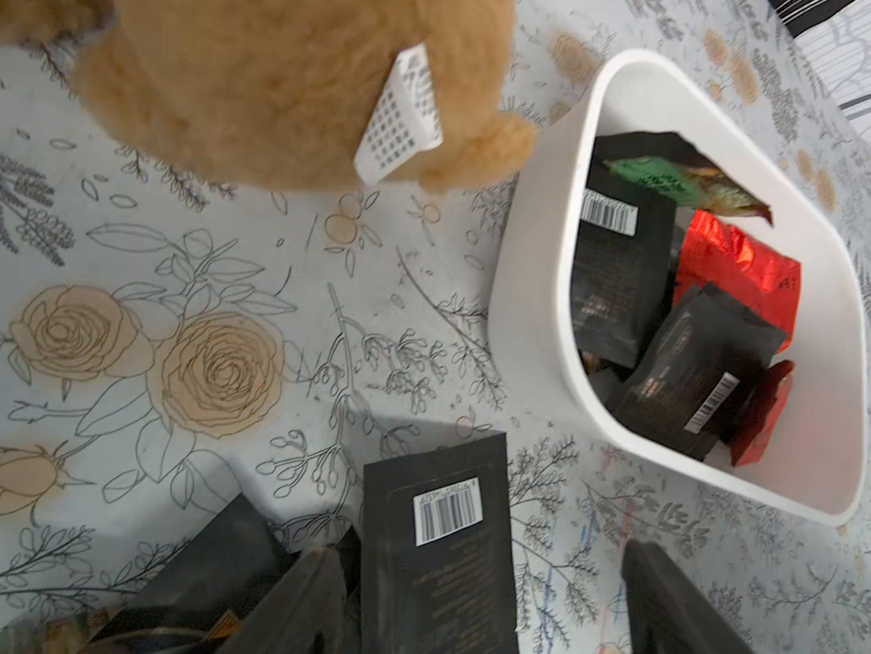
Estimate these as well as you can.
With pixel columns counted from the left edge, is the dark tea bag at pixel (617, 289)'s column minus the centre column positive or negative?
Answer: Positive.
If the hand sits mid-frame, which side of it, left or right, has more room to spare because of the dark tea bag at pixel (617, 289)?
Answer: Left.
To shove the red sachet at pixel (728, 259) toward the middle of the image, which side of it do you press on, right or left?
Answer: Right.
Suppose the planner mirrors the frame horizontally. Which side, left or right, holds the red sachet at pixel (728, 259)?
Answer: Left.
